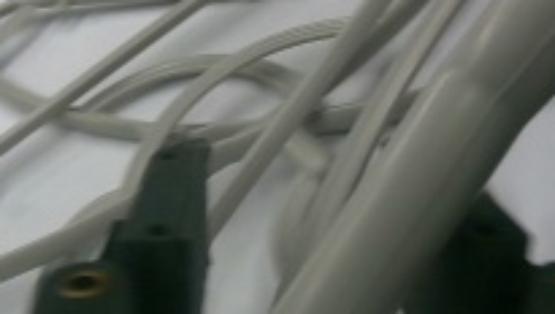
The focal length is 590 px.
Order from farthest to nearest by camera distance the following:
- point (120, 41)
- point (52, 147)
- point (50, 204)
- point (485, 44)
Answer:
point (120, 41) > point (52, 147) > point (50, 204) > point (485, 44)

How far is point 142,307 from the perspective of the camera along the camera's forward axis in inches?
3.05

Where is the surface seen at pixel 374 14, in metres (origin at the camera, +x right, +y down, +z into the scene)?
(0.037, -0.055, 0.227)

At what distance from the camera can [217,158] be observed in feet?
0.730

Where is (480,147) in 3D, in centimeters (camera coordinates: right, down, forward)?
(2.6, -0.1, 7.5)

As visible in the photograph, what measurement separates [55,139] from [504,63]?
0.241 m

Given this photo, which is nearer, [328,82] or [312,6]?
[328,82]

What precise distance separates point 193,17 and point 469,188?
9.73 inches

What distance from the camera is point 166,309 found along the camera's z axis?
3.08 inches

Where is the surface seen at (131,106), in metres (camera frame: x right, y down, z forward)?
(-0.069, -0.023, 0.271)

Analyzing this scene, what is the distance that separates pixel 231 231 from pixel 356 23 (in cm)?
9.2

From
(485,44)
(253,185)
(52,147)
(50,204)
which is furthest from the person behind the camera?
(52,147)

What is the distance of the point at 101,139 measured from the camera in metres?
0.264

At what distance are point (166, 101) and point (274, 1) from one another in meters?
0.075

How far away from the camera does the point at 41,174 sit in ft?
0.856

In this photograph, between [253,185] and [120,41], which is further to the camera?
[120,41]

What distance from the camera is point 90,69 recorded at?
0.280 m

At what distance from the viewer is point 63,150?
0.267 meters

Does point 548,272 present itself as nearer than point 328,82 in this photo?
Yes

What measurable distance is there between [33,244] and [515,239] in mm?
186

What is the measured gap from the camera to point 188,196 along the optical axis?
0.088m

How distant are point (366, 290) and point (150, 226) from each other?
3.0cm

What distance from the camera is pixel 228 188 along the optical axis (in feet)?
0.684
